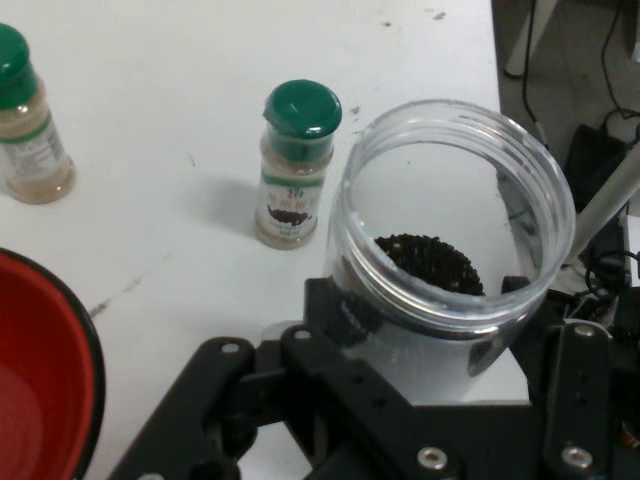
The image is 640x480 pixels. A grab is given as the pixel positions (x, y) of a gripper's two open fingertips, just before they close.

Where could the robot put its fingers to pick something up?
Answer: [[240, 141], [355, 154]]

